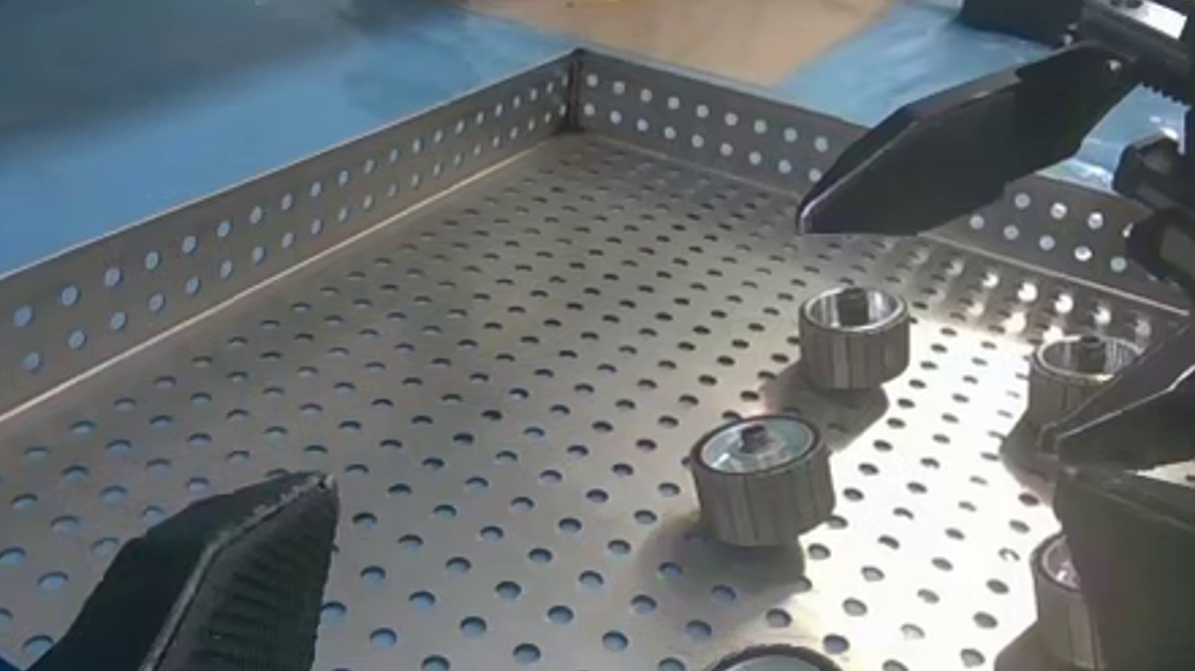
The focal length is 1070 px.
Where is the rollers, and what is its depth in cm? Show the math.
Location: (767, 479)
Edge pixels: (697, 490), (829, 475)
Size in pixels = sqrt((829 - 697)^2 + (490 - 475)^2) = 133 px
True size ≈ 3.3 cm
Depth = focal length * true size / size in pixels = 1070 * 3.3 / 133 = 26.5 cm
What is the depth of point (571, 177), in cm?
48.2
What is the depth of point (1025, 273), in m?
0.437
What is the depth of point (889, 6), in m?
0.825
